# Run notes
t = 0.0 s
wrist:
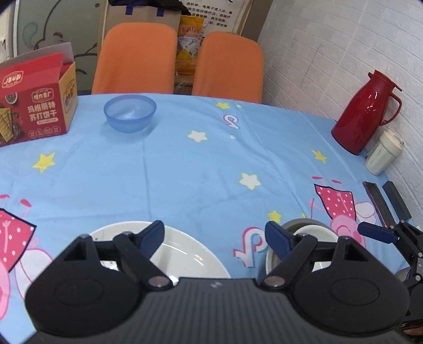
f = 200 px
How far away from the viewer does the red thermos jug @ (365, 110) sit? Approx. 464 millimetres
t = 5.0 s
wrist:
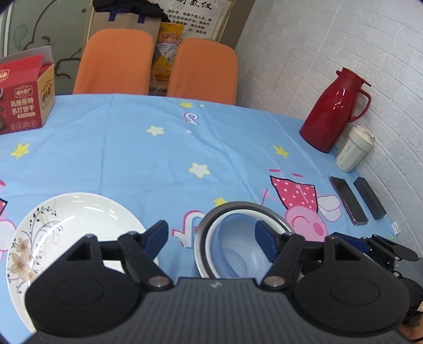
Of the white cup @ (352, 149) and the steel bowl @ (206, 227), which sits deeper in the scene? The white cup
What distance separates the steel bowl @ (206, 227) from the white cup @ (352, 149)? Approx. 531 millimetres
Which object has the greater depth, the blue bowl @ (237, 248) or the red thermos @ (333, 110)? The red thermos
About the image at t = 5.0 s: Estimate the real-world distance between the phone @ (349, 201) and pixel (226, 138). Approx. 348 millimetres
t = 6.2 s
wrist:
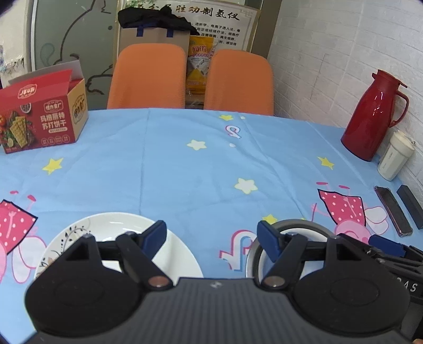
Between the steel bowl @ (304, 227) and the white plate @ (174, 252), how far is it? Approx. 151 millimetres
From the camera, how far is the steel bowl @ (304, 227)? Approx. 215 millimetres
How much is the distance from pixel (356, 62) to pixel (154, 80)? Approx. 872 millimetres
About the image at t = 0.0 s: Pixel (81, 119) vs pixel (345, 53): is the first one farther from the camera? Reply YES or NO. NO
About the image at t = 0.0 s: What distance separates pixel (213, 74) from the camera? Approx. 846 millimetres
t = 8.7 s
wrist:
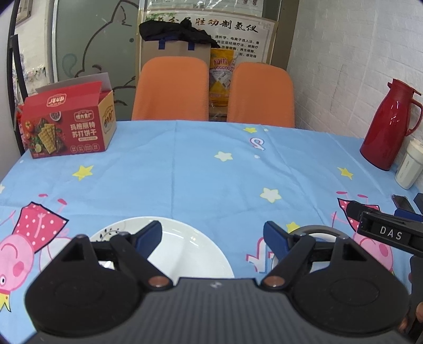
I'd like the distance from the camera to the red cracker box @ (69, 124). Approx. 314 millimetres
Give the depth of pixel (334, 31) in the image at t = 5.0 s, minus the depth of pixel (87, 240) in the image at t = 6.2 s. 460 millimetres
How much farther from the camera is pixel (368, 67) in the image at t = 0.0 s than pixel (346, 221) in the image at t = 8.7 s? 200 millimetres
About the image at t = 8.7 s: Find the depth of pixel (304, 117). Approx. 1089 millimetres
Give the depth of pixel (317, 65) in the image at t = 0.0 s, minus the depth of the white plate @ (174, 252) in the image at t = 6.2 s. 559 millimetres
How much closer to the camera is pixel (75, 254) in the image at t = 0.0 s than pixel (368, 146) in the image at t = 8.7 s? 424 millimetres
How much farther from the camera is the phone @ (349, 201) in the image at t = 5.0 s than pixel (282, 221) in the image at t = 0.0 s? 132 millimetres
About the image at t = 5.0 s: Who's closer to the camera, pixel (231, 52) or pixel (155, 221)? Pixel (155, 221)
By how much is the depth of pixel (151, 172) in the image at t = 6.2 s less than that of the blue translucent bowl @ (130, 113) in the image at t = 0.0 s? 56 millimetres
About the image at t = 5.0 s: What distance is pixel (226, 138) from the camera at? Approx. 448 millimetres
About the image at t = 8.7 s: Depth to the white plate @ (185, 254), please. Approx. 206 millimetres
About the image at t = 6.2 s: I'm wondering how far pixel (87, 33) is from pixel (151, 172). Approx. 1383 millimetres
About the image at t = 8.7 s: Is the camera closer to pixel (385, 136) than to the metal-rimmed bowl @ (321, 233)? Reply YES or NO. NO
